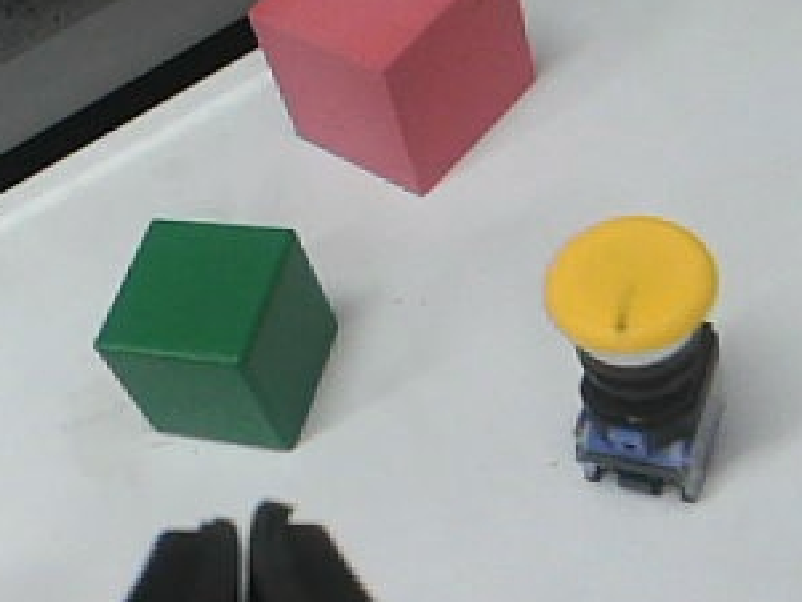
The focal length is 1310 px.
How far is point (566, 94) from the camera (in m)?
0.432
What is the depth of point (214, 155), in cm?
47.3
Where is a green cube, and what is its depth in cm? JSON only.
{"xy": [217, 331], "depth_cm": 35.9}
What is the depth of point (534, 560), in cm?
34.2
